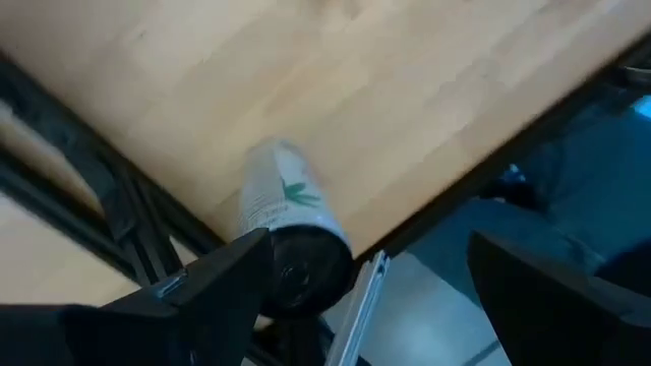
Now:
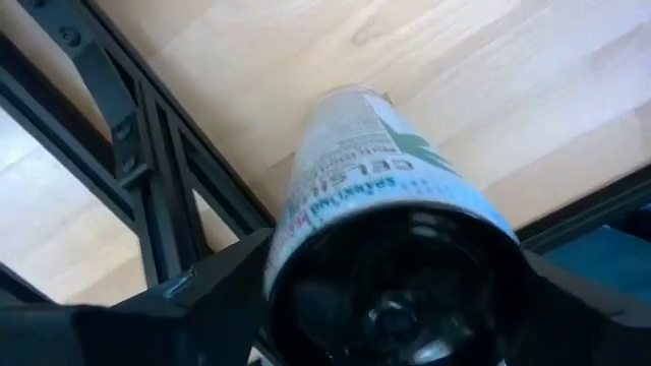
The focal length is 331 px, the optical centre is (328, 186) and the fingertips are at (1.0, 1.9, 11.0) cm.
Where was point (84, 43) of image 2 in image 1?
[72, 142]
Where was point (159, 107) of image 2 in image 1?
[132, 177]
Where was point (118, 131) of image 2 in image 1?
[106, 201]
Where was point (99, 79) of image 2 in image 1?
[87, 167]
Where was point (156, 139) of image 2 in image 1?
[135, 202]
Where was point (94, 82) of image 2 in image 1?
[84, 169]
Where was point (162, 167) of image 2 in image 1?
[143, 219]
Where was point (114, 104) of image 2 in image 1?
[100, 182]
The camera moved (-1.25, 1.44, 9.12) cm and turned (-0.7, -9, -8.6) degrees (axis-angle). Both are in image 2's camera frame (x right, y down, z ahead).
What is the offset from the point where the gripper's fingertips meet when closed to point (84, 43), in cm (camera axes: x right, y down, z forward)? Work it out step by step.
In image 1: (72, 142)
Lens distortion: small
Without the rotation = (72, 142) rotated by (0.7, 9, 8.6) degrees = (155, 112)
Shift in x = 155 − 84 = 71 px
Pixels from centre = 155 − 328 = -173 px
Depth = (focal length × move right − pixels from centre × move ahead) / shift = (331 × (-1.25) − (-173) × 9.12) / 71 = (-413.75 − (-1577.76)) / 71 = 1164.01 / 71 = 16.4 cm
Right of the camera ≈ -12.2 cm
Down from the camera ≈ -7.3 cm
Offset = (right, down, depth) − fingertips = (-12.2, -7.3, 16.4) − (1.0, 1.9, 11.0) = (-13.2, -9.2, 5.4) cm
If I closed now, would that point be between the fingertips? no
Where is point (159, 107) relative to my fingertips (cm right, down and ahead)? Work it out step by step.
In image 1: (132, 177)
Lens distortion: small
Without the rotation = (132, 177) rotated by (0.7, 9, 8.6) degrees = (200, 150)
Shift in y = 150 − 107 = 43 px
Pixels from centre = 150 − 186 = -36 px
Depth = (focal length × move down − pixels from centre × move ahead) / shift = (331 × 1.44 − (-36) × 9.12) / 43 = (476.64 − (-328.32)) / 43 = 804.96 / 43 = 18.7 cm
Right of the camera ≈ -9.7 cm
Down from the camera ≈ -4.5 cm
Offset = (right, down, depth) − fingertips = (-9.7, -4.5, 18.7) − (1.0, 1.9, 11.0) = (-10.7, -6.4, 7.7) cm
If I closed now, would that point be between the fingertips? no
